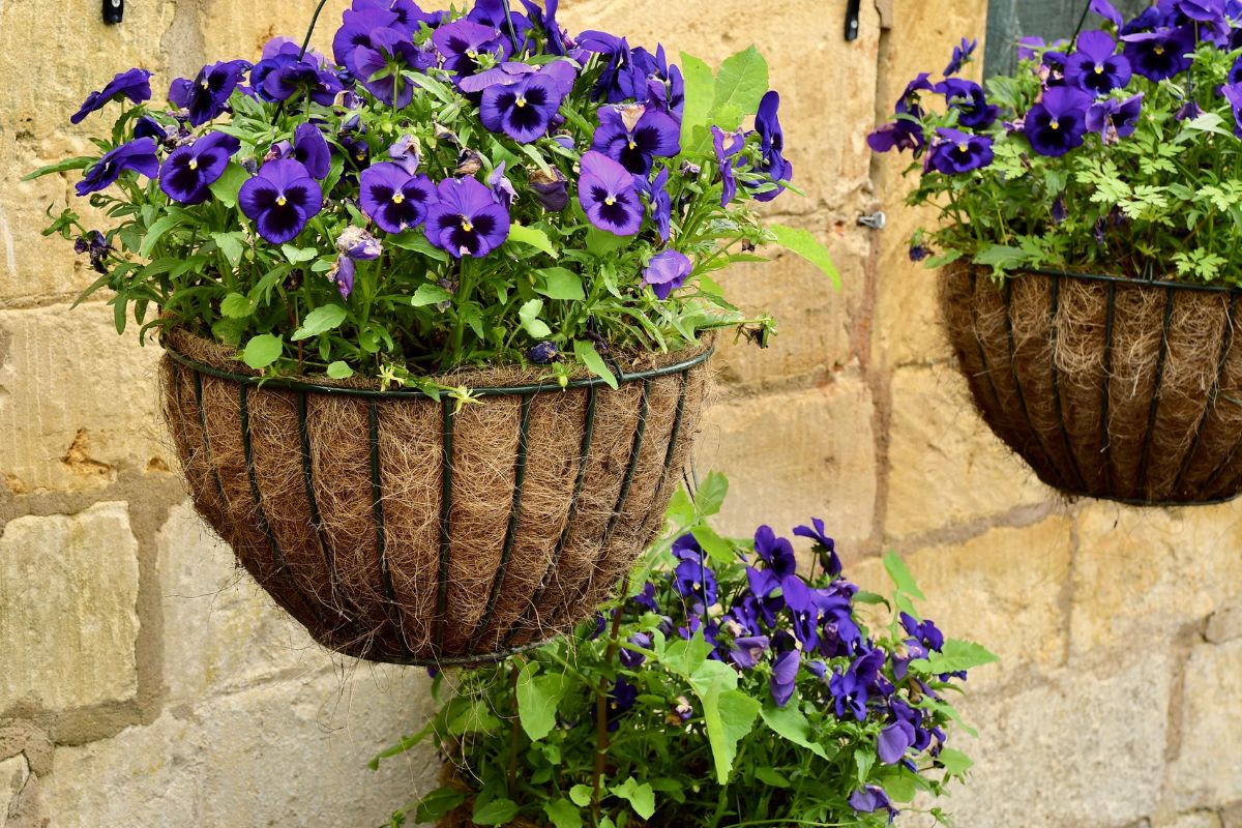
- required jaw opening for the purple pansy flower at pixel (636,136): 0.2 ft
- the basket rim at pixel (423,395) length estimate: 1.2 ft
